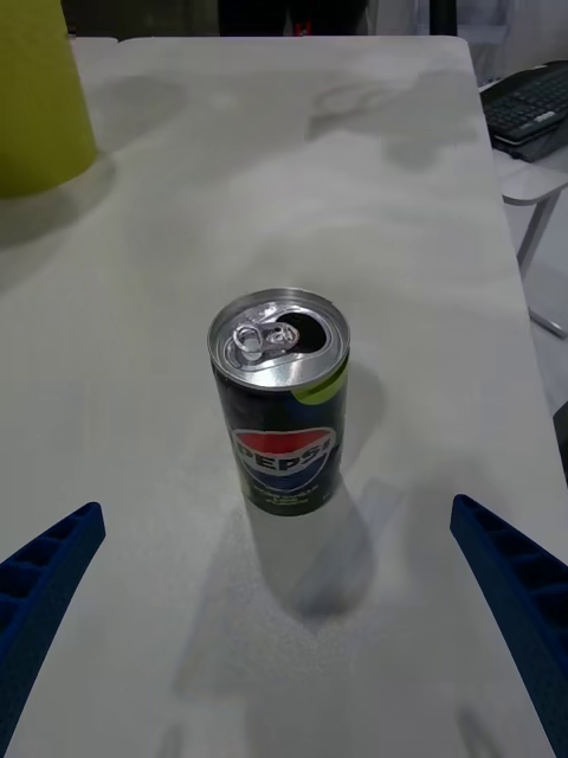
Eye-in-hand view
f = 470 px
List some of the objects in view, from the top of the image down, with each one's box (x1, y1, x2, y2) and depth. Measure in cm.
- yellow-green container: [0, 0, 97, 198]; 44.6 cm
- black keyboard: [484, 66, 568, 144]; 91.0 cm
- black pepsi can: [208, 288, 349, 515]; 16.6 cm

